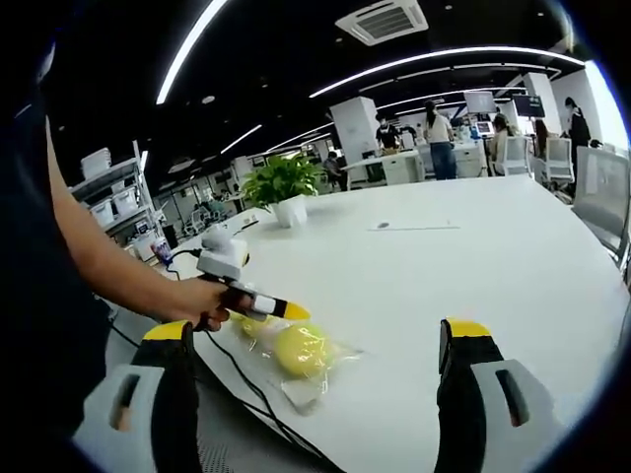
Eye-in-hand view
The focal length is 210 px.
How far from the camera would you say the point at 373,258 is? In centimeters, please. Digits only.
48.0

I'd like the distance from the camera to the point at 255,201. In centimeters, please. Digits only.
92.7

Is the distance from the camera to the point at 462,175 greater than the distance to the point at 438,376? True or false?
true

I'd like the distance from the camera to the point at 256,244. In centimeters, please. Digits only.
85.8

Which of these is closer to the viewer: the point at 432,384 or the point at 442,281?
point at 432,384

need distance the point at 438,376 to the point at 256,244
In centimeters, please. Digits only.
80.4

how far is it the point at 373,258 to the point at 462,175
In centimeters, please. Digits only.
288.1

